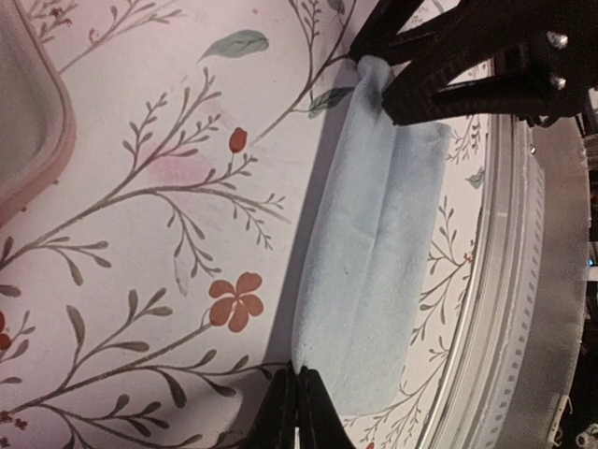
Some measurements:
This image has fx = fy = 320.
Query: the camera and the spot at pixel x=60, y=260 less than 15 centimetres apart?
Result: Yes.
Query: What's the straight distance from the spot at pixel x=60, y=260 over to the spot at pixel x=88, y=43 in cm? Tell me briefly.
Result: Somewhere around 6.2 centimetres.
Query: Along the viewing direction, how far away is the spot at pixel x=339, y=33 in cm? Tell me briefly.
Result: Close to 12.0 centimetres.
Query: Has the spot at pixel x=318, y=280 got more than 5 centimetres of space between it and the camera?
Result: Yes.
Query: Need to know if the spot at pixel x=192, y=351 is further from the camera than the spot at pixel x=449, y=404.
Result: No.
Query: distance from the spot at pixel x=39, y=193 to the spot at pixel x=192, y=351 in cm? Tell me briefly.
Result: Around 5.9 centimetres, point to point.
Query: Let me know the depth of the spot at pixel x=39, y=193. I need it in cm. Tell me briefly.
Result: Approximately 6.2 centimetres.
